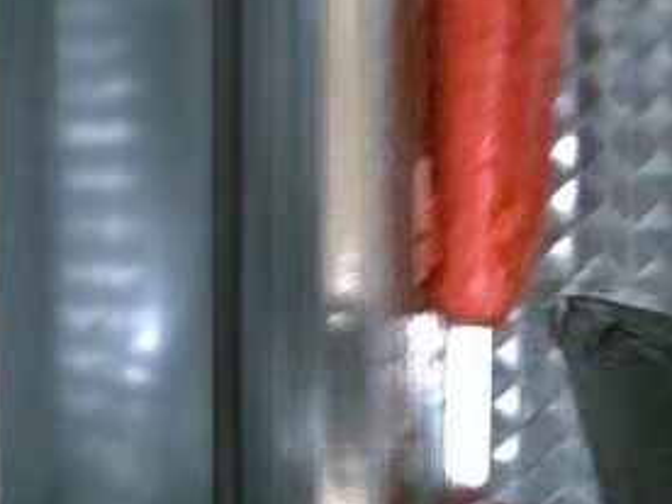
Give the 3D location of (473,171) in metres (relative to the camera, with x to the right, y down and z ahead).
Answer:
(0.022, -0.013, 0.160)

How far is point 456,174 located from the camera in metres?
0.162

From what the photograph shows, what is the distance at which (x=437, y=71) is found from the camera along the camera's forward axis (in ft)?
0.537

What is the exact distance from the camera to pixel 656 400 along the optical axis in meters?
0.084

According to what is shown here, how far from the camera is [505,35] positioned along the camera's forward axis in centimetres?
16.1

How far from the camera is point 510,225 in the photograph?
0.162m

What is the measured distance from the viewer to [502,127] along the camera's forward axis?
0.527ft

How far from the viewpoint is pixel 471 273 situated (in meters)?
0.163

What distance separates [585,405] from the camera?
0.329ft

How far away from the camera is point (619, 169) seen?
0.284 metres
